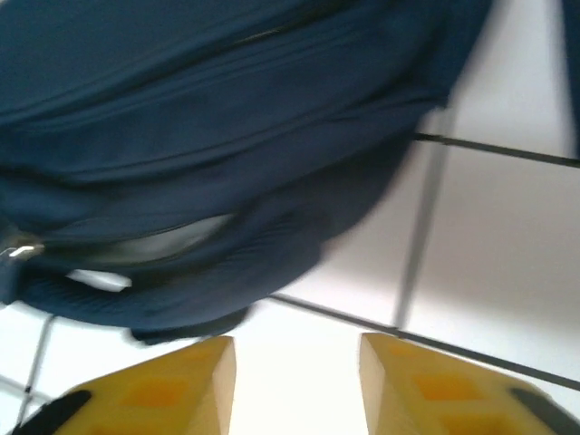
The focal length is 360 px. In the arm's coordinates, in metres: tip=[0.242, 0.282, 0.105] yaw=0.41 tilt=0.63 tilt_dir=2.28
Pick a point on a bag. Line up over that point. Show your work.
Bag: pixel (140, 195)
Spot straight below the gripper: (336, 312)
Error right in the image ≈ -0.091 m
Error up in the image ≈ 0.060 m
Image right, in the arm's axes = (cos(yaw), sin(yaw)) = (cos(0.41), sin(0.41)) = (0.917, 0.399)
Image up, in the arm's axes = (-sin(yaw), cos(yaw)) = (-0.399, 0.917)
Move = error right × image right + error up × image up = -0.091 × (0.917, 0.399) + 0.060 × (-0.399, 0.917) = (-0.107, 0.019) m
Target = tip + move = (0.242, 0.282) + (-0.107, 0.019) = (0.135, 0.301) m
Length of the move = √((-0.107)² + 0.019²) = 0.109 m
Lined up already (within 0.02 m)? 0.109 ≥ 0.02, so no
